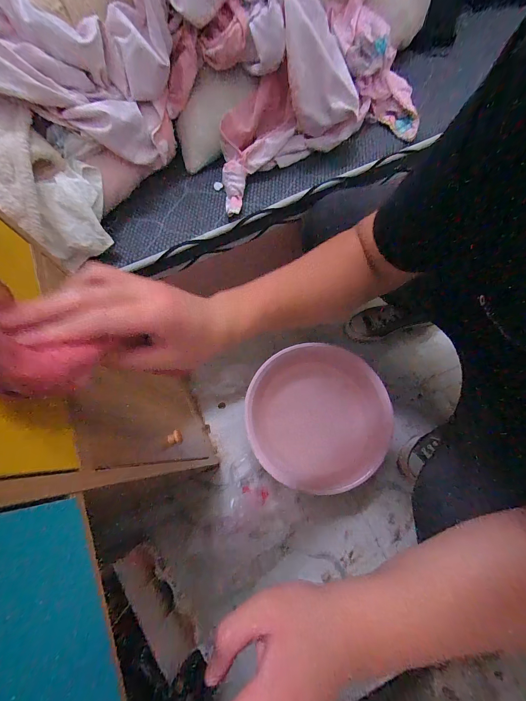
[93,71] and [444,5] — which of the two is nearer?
[93,71]

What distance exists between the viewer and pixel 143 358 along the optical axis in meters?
0.24

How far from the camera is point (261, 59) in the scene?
1.577 ft

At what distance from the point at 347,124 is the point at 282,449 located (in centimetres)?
74.9

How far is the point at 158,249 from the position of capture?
52.4cm

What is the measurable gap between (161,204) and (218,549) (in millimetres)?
812

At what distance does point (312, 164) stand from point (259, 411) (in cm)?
60.1

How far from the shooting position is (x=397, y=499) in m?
0.69

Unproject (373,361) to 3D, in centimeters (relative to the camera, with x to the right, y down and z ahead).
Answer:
(34.7, 3.3, 84.3)

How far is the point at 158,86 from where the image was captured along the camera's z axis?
543 millimetres

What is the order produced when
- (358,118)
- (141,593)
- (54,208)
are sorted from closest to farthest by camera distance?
(54,208) < (358,118) < (141,593)

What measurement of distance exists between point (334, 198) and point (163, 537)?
0.90 meters

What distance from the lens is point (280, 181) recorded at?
0.56 m

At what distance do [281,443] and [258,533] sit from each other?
0.23m

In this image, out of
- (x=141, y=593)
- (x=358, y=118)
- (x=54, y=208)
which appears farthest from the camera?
(x=141, y=593)

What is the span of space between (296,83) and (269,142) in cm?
9.5

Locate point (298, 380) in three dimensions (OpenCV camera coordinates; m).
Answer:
(0.109, 0.091, 0.812)

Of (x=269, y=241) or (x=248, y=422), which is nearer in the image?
(x=269, y=241)

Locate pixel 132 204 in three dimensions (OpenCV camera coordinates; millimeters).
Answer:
(-261, -292, 536)

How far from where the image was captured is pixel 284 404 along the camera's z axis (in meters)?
0.79

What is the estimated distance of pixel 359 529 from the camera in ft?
2.28

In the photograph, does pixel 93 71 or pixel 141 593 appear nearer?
pixel 93 71

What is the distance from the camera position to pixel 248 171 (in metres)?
0.55
